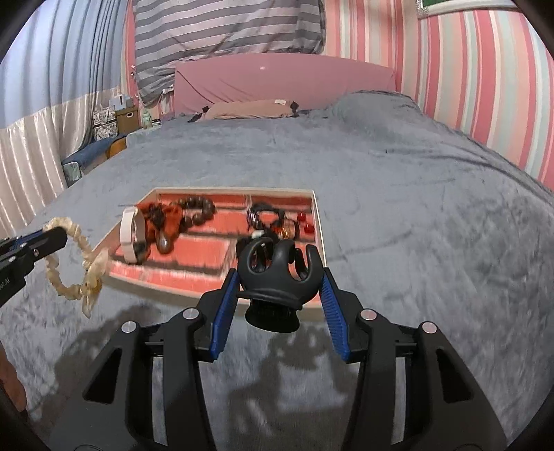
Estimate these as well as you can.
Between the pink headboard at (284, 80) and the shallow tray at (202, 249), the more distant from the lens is the pink headboard.
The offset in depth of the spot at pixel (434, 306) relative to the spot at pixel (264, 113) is -120 cm.
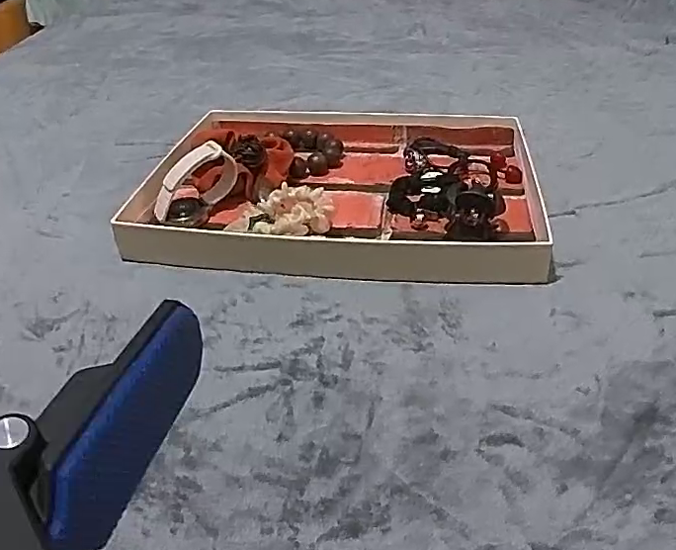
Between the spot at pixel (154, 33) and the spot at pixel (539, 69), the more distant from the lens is the spot at pixel (154, 33).
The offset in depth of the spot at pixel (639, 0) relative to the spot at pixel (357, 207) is 45 cm.
